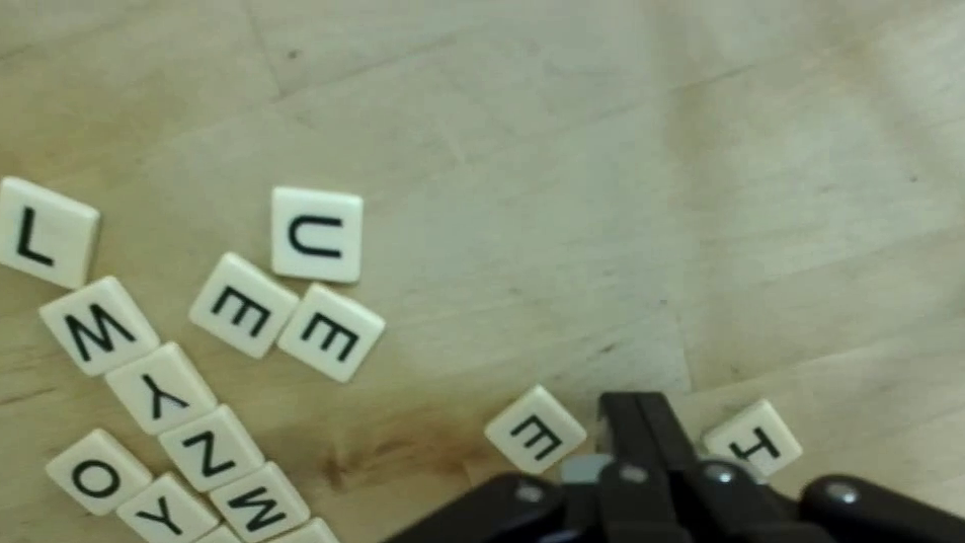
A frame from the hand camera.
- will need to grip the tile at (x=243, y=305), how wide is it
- 2cm
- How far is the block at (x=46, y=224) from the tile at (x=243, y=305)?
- 4cm
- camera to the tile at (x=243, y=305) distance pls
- 16cm
